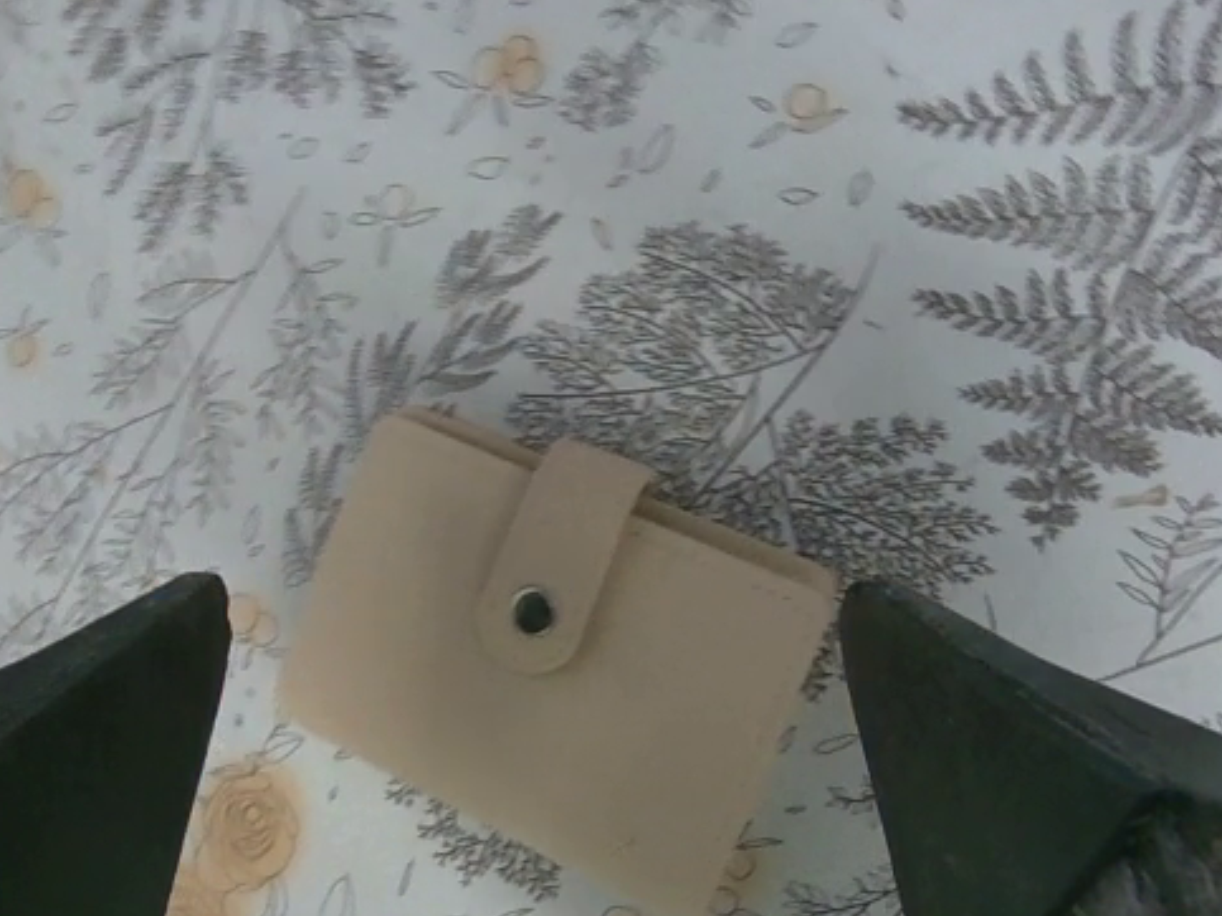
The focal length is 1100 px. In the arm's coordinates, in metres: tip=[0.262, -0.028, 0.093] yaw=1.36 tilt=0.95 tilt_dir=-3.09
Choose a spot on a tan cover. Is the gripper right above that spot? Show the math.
Tan cover: at (593, 730)
Going straight down, the gripper lands at: (664, 573)
Gap right in the picture ≈ -0.015 m
Gap up in the picture ≈ -0.032 m
Picture right, in the arm's axes = (cos(yaw), sin(yaw)) = (cos(1.36), sin(1.36)) = (0.209, 0.978)
Picture up, in the arm's axes = (-sin(yaw), cos(yaw)) = (-0.978, 0.209)
Move = gap right * picture right + gap up * picture up = -0.015 * (0.209, 0.978) + (-0.032) * (-0.978, 0.209) = (0.028, -0.021) m
Target = tip + move = (0.262, -0.028) + (0.028, -0.021) = (0.290, -0.049) m
Length of the move = sqrt(0.028^2 + (-0.021)^2) = 0.035 m
Lined up (within 0.02 m)? 0.035 >= 0.02, so no
